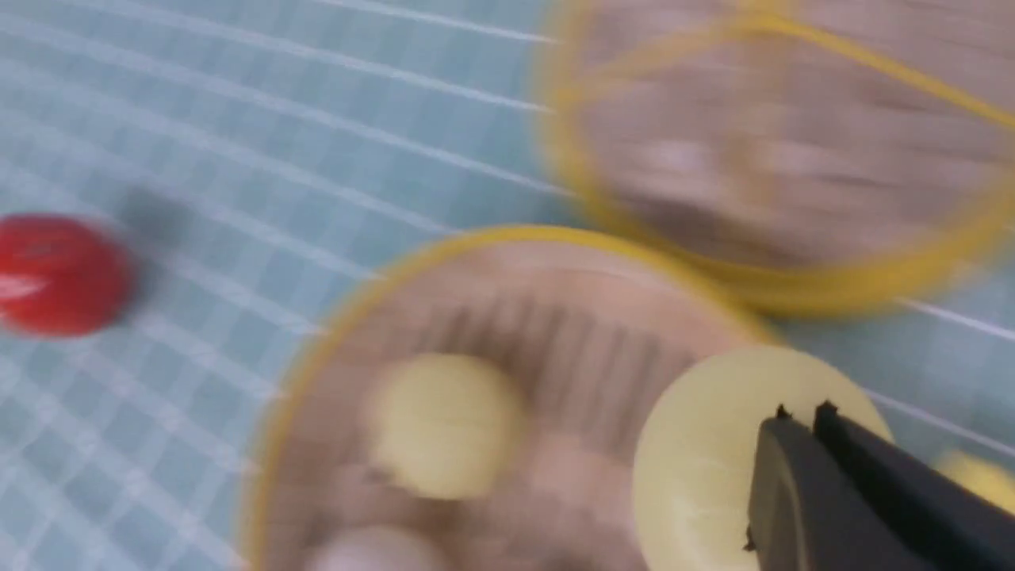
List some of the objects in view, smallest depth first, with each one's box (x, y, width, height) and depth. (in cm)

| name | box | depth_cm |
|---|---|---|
| small yellow object | [373, 354, 153, 146] | 26.2 |
| round wooden tray | [538, 0, 477, 314] | 27.9 |
| round wooden tray | [239, 228, 536, 343] | 28.7 |
| red round object | [0, 214, 132, 123] | 38.3 |

